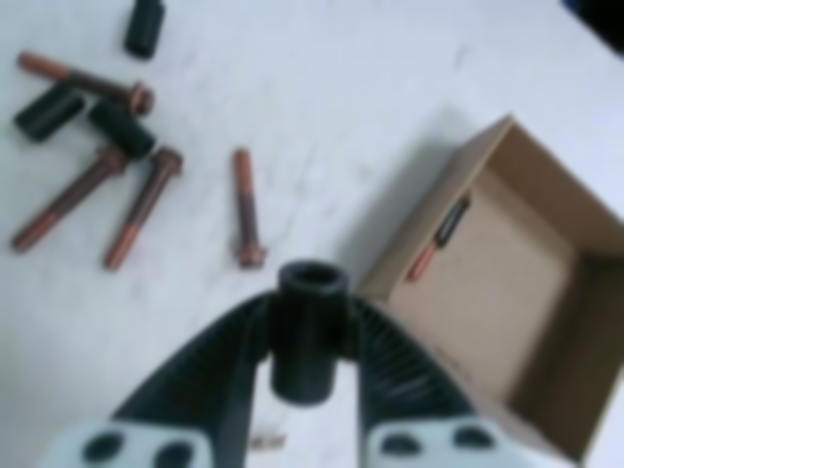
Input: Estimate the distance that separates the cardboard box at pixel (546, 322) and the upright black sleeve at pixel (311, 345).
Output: 10.5 in
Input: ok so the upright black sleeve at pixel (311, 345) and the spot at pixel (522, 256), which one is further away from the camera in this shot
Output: the spot at pixel (522, 256)
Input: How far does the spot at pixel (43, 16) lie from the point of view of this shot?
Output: 10.3 in
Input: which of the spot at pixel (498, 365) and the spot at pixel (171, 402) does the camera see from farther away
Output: the spot at pixel (498, 365)
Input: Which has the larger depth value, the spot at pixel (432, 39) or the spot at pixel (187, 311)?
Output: the spot at pixel (432, 39)
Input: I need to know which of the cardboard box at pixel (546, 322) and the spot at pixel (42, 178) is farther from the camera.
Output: the cardboard box at pixel (546, 322)
